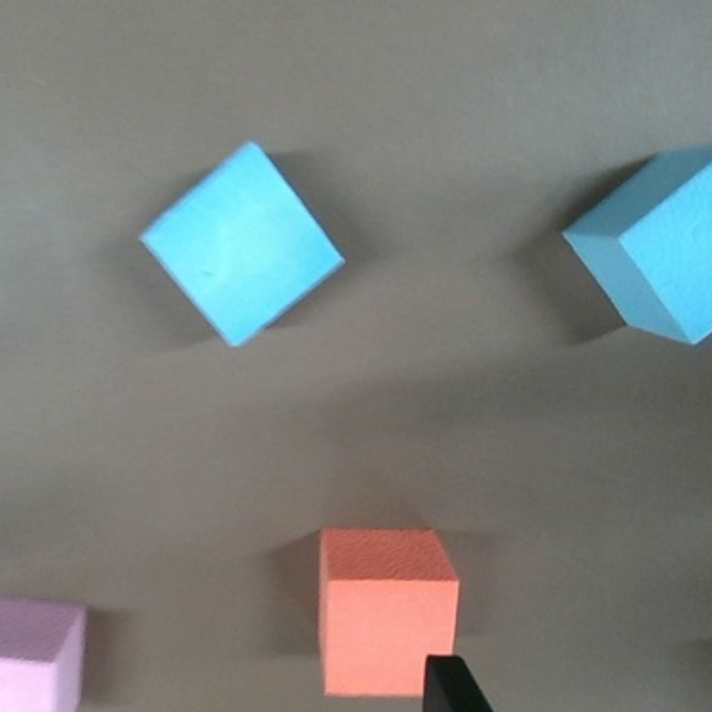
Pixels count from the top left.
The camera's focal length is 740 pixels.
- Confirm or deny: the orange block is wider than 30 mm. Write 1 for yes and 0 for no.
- 1
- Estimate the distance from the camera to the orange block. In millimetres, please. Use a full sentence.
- Seen from the camera, the orange block lies at a depth of 343 mm.
